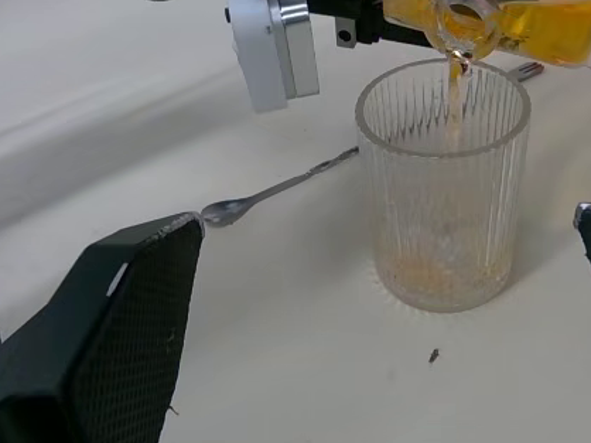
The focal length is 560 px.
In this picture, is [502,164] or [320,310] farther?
[320,310]

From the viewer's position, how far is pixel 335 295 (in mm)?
272

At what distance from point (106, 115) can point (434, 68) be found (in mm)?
270

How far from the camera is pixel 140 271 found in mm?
76

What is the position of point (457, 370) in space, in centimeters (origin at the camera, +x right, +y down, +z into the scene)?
(6.8, 6.2, 23.4)

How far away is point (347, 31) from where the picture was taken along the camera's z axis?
0.235 meters

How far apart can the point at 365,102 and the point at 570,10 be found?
8.3 centimetres

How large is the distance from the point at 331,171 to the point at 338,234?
50 millimetres

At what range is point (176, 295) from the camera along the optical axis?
9.1 centimetres

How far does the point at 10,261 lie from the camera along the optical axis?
322 mm

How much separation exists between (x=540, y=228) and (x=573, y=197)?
3.0 centimetres

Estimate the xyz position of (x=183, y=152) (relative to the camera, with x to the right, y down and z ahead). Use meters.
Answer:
(-0.073, -0.046, 0.369)

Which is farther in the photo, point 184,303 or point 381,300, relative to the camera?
point 381,300

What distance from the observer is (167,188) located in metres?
0.345

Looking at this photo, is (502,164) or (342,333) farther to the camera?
(342,333)

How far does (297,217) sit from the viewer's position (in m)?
0.311

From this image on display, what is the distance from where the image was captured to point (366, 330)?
0.255 meters

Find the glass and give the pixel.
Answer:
[441, 184]
